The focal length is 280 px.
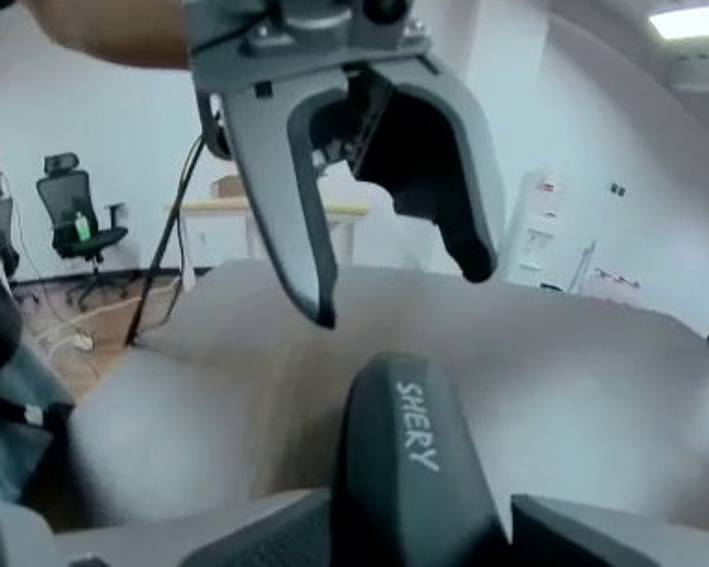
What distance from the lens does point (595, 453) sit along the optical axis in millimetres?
142

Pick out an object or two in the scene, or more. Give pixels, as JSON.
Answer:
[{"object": "case", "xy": [406, 480]}]

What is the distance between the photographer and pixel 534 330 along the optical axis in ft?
1.095

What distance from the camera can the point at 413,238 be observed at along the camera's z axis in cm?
246.0

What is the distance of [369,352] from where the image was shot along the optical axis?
270mm

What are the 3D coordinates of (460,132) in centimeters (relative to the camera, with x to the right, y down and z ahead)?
(4.7, -7.5, 12.7)

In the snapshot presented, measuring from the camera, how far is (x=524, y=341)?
304 mm

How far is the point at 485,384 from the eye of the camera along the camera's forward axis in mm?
228

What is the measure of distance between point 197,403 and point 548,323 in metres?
0.455

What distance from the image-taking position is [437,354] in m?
0.270

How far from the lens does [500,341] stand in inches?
11.84

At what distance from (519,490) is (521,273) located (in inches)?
96.76

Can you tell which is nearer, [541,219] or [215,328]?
[215,328]

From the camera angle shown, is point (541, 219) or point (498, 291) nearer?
point (498, 291)

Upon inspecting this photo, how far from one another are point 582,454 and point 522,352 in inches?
5.89

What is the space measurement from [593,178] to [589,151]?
0.268 meters

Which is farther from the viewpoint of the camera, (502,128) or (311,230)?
(502,128)

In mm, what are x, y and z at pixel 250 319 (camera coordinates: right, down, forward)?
(-120, 38, 326)
